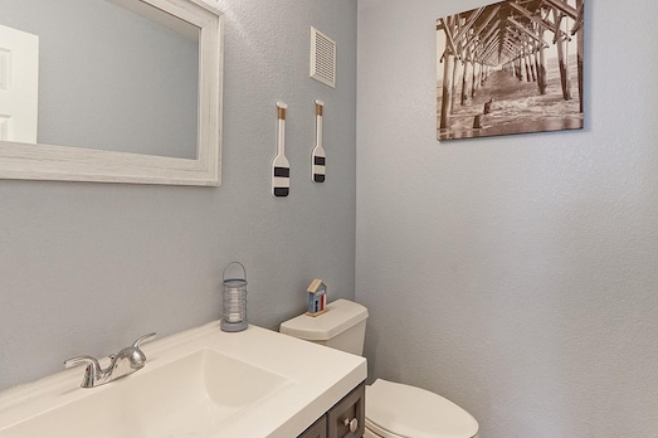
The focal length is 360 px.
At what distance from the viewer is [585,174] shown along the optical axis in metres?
1.39

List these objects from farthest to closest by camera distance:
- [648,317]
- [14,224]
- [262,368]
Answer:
[648,317] → [262,368] → [14,224]

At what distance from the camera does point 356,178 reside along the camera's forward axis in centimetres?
195

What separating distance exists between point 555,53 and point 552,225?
0.69 metres

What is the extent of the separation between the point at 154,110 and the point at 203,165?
21 cm

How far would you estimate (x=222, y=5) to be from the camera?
3.83 feet

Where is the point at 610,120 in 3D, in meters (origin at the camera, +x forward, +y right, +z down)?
(1.33, 1.06, -0.37)

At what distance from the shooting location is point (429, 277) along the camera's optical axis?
176 centimetres

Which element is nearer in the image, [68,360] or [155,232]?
[68,360]

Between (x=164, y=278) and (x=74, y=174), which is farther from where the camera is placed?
(x=164, y=278)

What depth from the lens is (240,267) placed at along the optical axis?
51.1 inches

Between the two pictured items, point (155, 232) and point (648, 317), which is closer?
point (155, 232)

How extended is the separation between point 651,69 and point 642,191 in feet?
1.43

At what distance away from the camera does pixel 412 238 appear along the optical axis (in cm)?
180

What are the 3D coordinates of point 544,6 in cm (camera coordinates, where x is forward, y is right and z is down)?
(141, 87, -86)

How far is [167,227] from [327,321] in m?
0.74

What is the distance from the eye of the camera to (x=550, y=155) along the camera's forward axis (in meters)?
1.45

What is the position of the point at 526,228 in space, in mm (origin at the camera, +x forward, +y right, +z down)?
(1522, 835, 37)

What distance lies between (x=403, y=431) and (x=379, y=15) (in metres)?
1.89

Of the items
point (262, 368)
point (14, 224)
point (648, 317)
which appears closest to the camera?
point (14, 224)

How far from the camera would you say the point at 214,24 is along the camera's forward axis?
3.73 ft

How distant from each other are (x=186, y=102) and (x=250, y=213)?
1.44ft

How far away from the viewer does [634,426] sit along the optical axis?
4.48 feet
